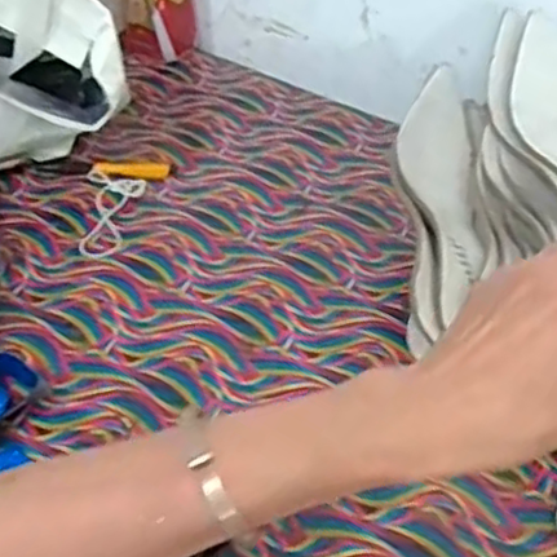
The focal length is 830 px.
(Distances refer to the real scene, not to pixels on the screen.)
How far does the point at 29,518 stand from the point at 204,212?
46.6cm

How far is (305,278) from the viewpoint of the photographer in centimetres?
66.3

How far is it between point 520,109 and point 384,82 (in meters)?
0.215

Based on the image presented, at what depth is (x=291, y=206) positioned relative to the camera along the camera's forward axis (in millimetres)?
738

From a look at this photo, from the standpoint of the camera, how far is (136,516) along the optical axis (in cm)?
28.9

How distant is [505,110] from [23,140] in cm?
43.2

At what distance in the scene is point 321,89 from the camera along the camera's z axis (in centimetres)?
88.0

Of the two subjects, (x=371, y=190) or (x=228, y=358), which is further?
(x=371, y=190)

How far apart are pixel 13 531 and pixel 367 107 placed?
2.141ft

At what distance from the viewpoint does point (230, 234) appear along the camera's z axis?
704 mm

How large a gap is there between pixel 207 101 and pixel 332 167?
17.4cm

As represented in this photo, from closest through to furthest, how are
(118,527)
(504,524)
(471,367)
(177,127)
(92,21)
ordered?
1. (118,527)
2. (471,367)
3. (504,524)
4. (92,21)
5. (177,127)

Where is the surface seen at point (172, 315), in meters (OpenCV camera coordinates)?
(-0.081, 0.029, 0.632)

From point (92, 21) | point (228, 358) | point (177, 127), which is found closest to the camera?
point (228, 358)

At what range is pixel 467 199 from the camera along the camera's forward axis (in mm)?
654

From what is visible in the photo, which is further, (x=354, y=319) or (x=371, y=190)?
(x=371, y=190)

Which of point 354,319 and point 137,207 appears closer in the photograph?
point 354,319

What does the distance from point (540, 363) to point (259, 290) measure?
13.86 inches

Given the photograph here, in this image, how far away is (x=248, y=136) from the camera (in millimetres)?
817

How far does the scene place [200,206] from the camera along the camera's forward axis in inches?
28.92

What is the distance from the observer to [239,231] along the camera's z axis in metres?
0.707

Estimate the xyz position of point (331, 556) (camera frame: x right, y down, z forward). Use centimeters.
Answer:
(3.1, 16.0, 47.7)

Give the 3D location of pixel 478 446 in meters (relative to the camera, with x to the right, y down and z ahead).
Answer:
(0.076, 0.063, 0.311)
